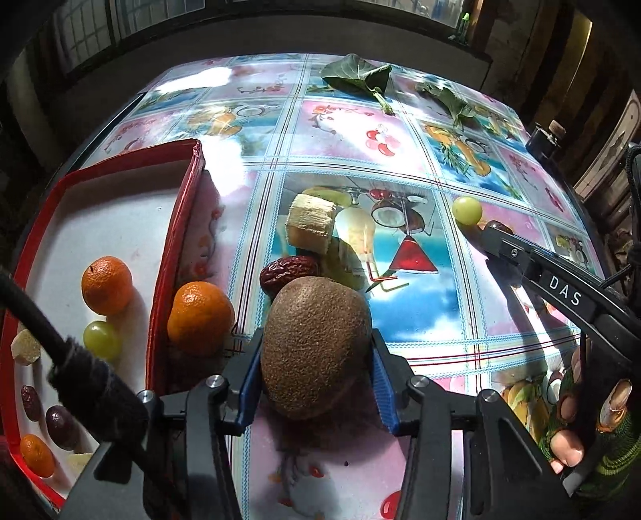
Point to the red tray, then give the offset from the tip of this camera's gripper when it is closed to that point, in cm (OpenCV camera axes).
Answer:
(160, 288), offset (-7.6, -2.6, -2.9)

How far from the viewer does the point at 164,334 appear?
0.101 meters

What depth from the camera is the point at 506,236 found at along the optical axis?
0.130 meters

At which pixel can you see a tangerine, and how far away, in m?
(200, 317), 0.097 m

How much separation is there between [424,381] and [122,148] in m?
0.360

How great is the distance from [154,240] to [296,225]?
0.103 metres

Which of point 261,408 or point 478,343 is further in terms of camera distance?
point 478,343

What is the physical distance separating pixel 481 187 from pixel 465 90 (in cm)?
32.8

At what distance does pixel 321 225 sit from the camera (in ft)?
0.415

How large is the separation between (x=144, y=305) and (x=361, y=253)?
13.9cm

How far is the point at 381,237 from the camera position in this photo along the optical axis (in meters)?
0.158

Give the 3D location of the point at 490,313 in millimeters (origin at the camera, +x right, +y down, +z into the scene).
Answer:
(118, 29, 137)

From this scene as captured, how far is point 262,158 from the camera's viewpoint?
0.616 ft

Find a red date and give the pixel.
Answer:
(287,274)

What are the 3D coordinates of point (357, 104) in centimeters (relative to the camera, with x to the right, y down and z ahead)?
(4.9, -20.5, 25.2)

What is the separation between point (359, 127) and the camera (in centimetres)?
22.2

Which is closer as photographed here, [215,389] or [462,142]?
[215,389]

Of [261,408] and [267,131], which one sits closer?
[261,408]

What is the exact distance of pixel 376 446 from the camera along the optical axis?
0.100m

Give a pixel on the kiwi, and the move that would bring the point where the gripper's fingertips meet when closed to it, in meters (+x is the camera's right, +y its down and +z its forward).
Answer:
(316, 343), offset (0.000, -0.008, -0.043)

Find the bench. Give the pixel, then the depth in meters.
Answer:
(433, 320), 0.133 meters

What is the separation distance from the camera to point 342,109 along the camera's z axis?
241 millimetres
